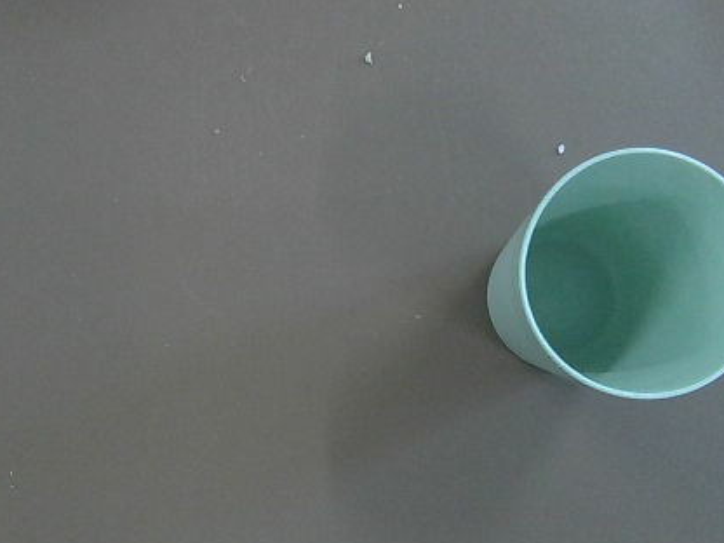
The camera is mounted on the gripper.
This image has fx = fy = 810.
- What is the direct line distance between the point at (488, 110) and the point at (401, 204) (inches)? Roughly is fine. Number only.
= 2
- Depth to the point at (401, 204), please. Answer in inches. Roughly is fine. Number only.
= 13
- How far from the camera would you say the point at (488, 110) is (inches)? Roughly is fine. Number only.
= 13
